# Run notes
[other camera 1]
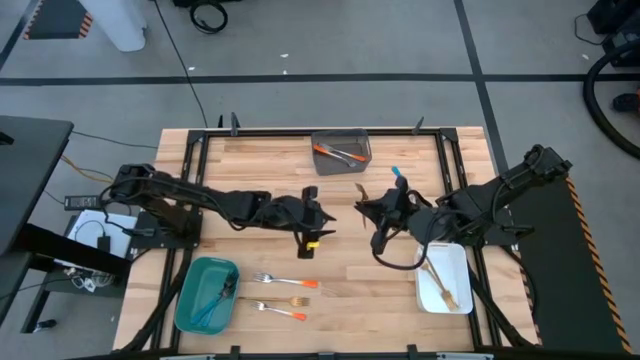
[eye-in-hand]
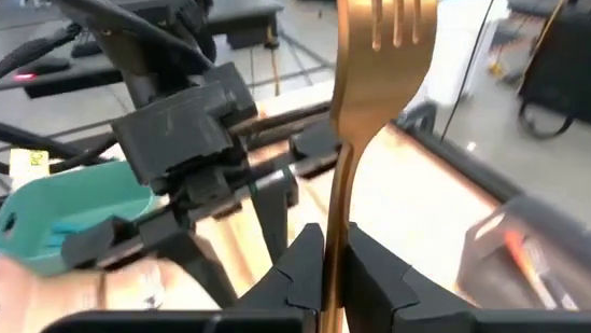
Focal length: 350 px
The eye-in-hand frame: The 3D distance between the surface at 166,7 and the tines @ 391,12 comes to 0.138 meters.
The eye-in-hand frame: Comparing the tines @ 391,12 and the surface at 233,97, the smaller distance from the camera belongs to the tines @ 391,12.
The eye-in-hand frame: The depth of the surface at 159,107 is 0.166 meters.
